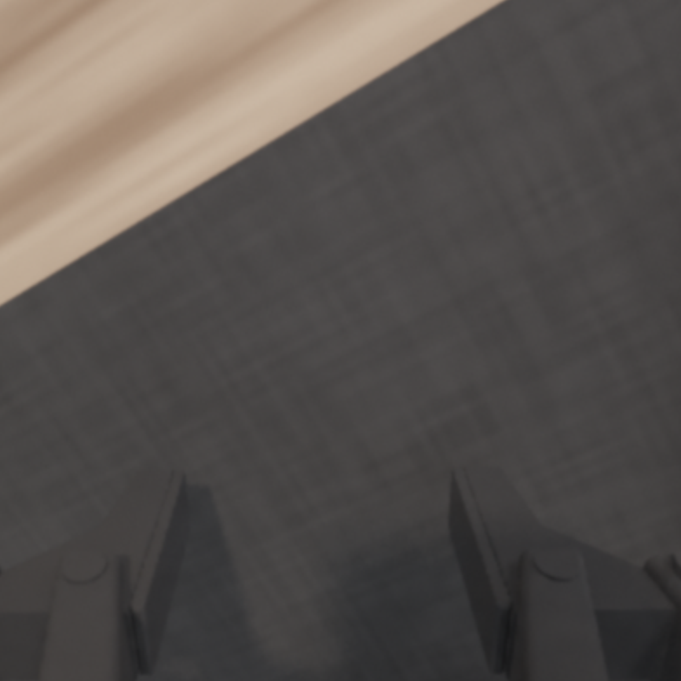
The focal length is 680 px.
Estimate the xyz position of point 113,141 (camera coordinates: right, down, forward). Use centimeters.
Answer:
(-3.1, -2.7, 9.1)

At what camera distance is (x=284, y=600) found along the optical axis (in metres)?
0.113

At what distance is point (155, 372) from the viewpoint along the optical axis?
10.1 cm

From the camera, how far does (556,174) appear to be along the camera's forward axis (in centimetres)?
8.9

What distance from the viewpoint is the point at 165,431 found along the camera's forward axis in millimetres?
104

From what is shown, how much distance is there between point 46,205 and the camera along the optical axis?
0.309 ft

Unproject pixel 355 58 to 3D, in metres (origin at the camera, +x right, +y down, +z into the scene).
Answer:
(0.002, -0.035, 0.086)

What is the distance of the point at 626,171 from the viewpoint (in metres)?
0.088

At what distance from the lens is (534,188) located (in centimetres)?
8.9

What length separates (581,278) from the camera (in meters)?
0.093

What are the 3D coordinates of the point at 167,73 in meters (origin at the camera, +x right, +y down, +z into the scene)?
(-0.022, -0.035, 0.088)

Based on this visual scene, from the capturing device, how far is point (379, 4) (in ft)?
0.275
